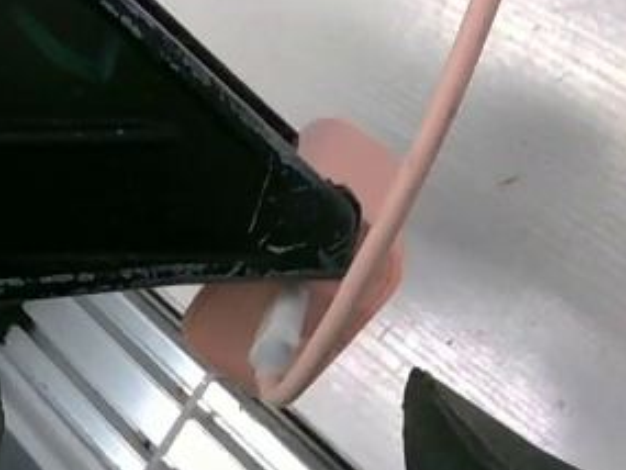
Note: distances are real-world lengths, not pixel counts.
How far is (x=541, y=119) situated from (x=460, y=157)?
0.029 metres

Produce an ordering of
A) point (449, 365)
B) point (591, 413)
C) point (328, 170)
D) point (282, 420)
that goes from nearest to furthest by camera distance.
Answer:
point (328, 170)
point (591, 413)
point (449, 365)
point (282, 420)

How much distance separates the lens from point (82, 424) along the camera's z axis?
366 millimetres

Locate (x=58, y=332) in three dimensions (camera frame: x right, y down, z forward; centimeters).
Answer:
(-11.5, 4.4, 38.0)

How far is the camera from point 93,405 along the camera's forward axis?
1.198 ft

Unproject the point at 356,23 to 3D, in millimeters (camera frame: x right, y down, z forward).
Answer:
(16, -78, 328)

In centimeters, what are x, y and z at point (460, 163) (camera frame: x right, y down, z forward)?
(4.9, -2.4, 30.1)

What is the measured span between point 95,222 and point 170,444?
229mm

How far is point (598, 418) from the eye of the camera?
268 millimetres

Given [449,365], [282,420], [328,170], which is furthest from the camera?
[282,420]

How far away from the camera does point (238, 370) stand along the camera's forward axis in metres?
0.154

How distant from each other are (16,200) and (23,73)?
19 millimetres

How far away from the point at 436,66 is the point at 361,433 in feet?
0.430

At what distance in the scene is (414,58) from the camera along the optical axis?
1.033ft

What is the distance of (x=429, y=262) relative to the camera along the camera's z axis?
0.301 metres

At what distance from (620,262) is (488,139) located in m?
0.059

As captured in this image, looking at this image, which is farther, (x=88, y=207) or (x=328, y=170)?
(x=328, y=170)

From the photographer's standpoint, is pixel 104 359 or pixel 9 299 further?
pixel 104 359

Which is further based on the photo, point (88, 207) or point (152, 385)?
point (152, 385)

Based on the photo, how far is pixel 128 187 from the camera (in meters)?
0.132

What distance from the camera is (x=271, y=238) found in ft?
0.461

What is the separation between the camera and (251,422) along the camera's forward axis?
326mm

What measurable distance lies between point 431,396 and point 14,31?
83 millimetres
